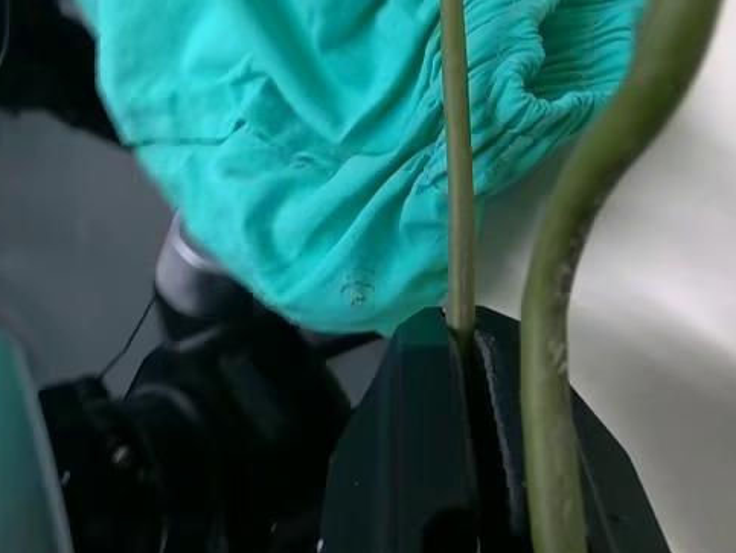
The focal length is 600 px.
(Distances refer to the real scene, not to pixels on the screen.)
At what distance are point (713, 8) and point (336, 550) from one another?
6.0 centimetres

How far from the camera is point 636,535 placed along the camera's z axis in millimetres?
59

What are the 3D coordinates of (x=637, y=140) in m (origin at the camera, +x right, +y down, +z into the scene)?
(0.024, -0.012, 0.053)

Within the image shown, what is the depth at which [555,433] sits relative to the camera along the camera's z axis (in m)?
0.060

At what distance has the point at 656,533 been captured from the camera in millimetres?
61

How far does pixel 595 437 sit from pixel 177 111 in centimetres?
12.8

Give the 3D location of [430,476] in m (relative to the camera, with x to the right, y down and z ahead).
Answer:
(0.006, 0.020, 0.059)

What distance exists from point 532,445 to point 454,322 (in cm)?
2.6

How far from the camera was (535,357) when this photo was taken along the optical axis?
60mm

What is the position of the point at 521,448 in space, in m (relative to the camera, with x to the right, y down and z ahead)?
(0.016, 0.018, 0.061)

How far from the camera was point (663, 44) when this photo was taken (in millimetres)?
48

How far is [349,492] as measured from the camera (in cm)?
6.3

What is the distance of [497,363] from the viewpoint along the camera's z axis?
70 millimetres

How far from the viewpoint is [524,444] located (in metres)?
0.060

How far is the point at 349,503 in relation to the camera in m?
0.062
